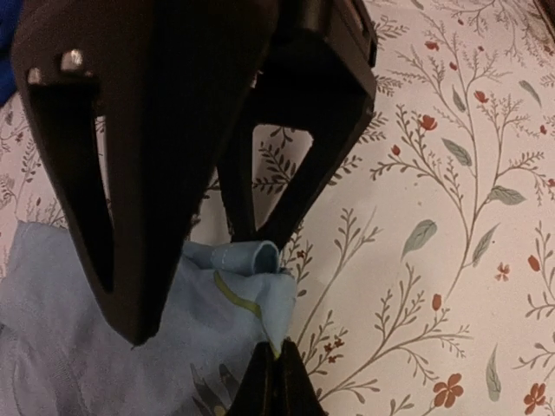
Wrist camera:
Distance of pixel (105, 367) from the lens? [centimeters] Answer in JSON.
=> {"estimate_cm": 13.1}
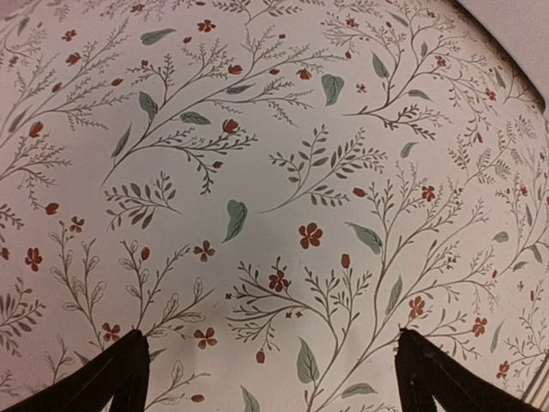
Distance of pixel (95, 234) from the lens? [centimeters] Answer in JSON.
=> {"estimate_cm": 17.0}
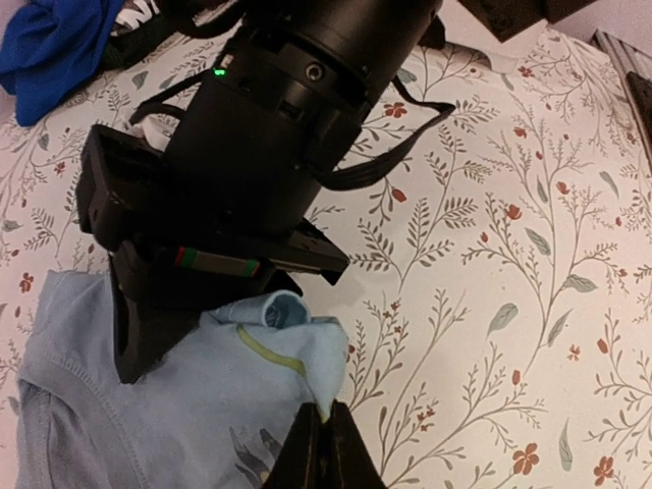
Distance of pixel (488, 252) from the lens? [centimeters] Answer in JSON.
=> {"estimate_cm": 19.6}
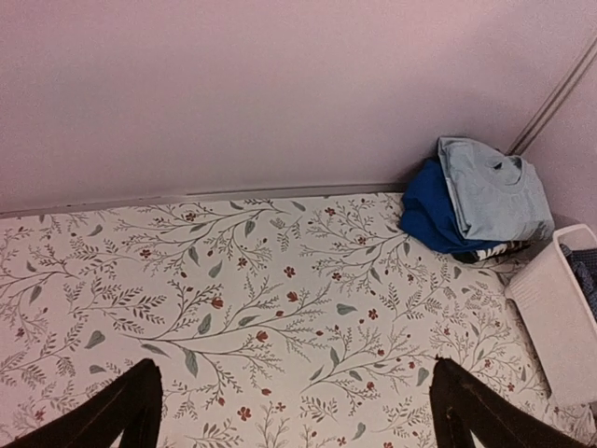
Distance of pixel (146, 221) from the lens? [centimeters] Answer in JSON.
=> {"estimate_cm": 45.2}
